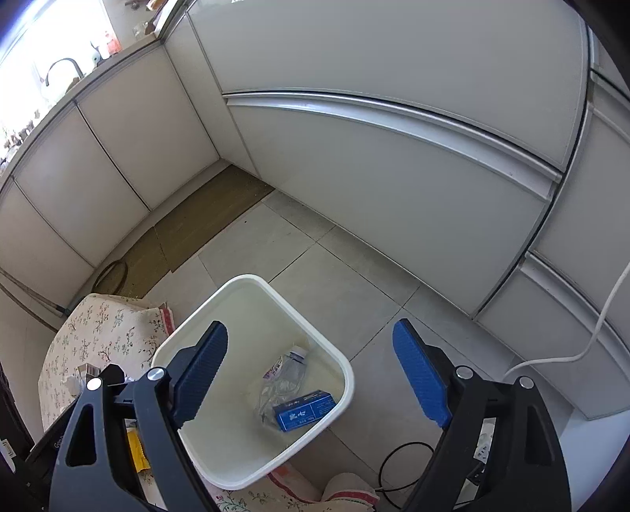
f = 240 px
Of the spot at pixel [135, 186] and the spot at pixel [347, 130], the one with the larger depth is the spot at pixel [135, 186].
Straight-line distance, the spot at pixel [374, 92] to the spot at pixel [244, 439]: 54 centimetres.
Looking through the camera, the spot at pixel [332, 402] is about 38 centimetres away.
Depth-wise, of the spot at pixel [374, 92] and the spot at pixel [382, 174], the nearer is the spot at pixel [374, 92].
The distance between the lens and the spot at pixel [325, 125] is 34 centimetres.
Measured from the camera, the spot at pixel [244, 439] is 32 centimetres away.
